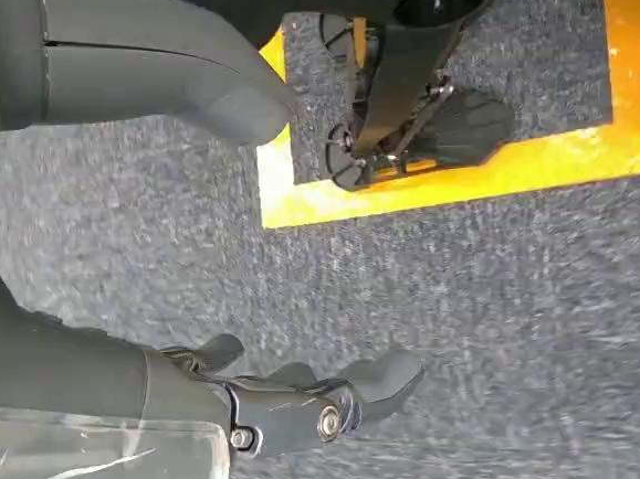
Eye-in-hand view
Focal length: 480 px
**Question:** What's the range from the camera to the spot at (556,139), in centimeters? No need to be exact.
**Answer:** 58 cm

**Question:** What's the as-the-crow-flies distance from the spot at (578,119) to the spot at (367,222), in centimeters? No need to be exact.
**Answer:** 28 cm

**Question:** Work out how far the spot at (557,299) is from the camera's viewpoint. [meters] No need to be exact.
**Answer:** 0.57 m

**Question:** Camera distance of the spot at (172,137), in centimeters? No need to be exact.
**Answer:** 85 cm

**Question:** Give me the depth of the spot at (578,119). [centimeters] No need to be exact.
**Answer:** 57 cm

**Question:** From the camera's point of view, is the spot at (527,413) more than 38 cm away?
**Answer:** Yes

